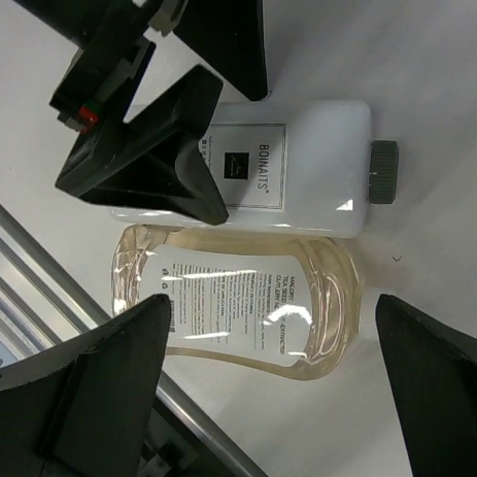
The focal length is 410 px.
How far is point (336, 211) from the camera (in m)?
0.219
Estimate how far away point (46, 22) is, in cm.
14.7
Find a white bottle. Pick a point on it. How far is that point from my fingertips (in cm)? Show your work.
Where the fingertips would meet: at (271, 304), depth ~ 14.9 cm
White bottle: at (296, 169), depth ~ 21.9 cm
Ahead = object depth - fingertip depth = 21.9 - 14.9 = 7.0 cm
Right of the fingertips ~ 1.3 cm
Down from the fingertips ~ -6.4 cm
Straight-line distance = sqrt(ahead**2 + right**2 + down**2) = sqrt(7.0**2 + 1.3**2 + (-6.4)**2) = 9.6 cm
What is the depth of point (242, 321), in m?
0.239
